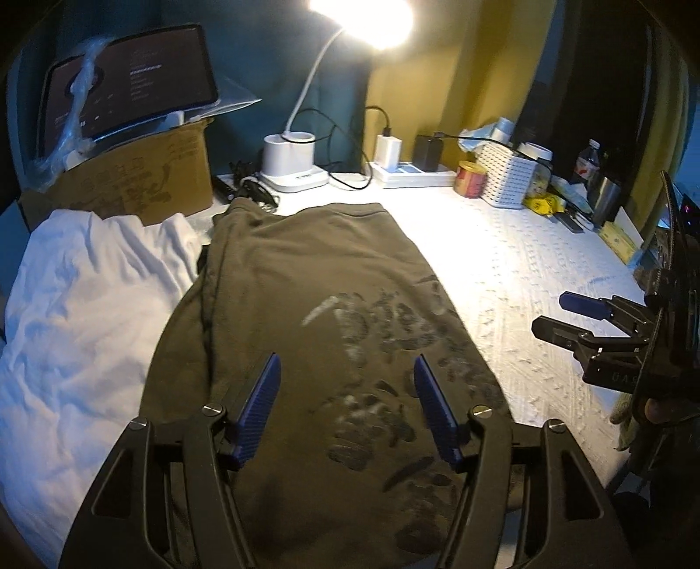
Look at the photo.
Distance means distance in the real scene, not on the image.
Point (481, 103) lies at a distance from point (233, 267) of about 0.546 meters.
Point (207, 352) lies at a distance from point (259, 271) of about 0.089 meters.
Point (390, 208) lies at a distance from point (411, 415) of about 0.312 meters.
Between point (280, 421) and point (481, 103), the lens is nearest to point (280, 421).
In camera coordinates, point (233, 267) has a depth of 0.215 meters.
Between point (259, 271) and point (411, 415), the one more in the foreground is point (411, 415).
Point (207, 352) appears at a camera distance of 0.168 meters.
